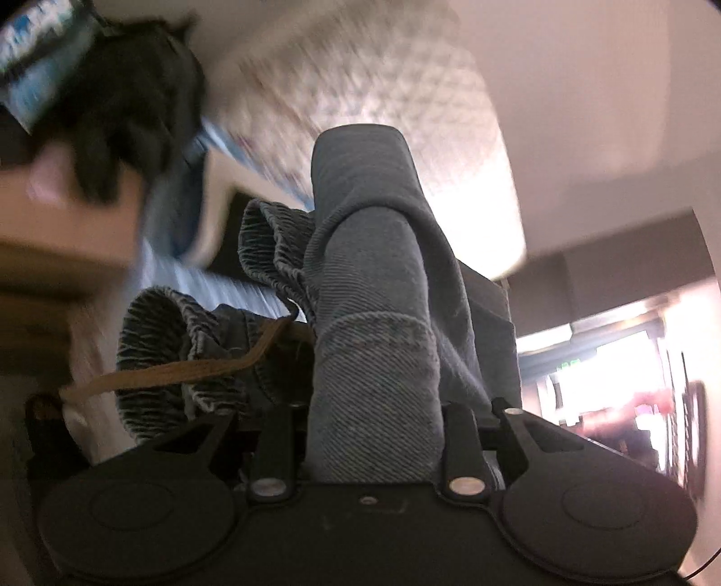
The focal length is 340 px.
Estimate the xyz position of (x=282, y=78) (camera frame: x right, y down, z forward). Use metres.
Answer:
(-0.156, -0.408, 0.484)

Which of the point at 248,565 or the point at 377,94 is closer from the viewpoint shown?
the point at 248,565

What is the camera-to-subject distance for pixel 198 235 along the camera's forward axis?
17.79 inches

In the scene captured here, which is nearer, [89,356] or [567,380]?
[89,356]

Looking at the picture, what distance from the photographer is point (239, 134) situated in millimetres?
573

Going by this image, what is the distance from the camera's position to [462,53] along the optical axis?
48.2 cm

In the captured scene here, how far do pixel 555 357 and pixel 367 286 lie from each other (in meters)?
2.878

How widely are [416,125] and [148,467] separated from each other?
2.498ft

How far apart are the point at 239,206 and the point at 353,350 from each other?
0.511 m

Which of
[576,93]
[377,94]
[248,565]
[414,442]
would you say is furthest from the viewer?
[576,93]

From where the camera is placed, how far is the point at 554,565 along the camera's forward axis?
3.5 centimetres

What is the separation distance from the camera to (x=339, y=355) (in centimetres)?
8.4

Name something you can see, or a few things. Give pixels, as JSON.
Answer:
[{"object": "gathered elastic waistband", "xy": [152, 331]}]

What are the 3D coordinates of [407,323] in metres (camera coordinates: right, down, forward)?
(0.010, 0.004, 0.086)

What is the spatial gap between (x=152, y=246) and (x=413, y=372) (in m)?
0.449

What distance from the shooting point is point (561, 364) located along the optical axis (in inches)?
96.33

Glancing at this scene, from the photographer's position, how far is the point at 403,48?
463 mm

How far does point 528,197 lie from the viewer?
1.195m
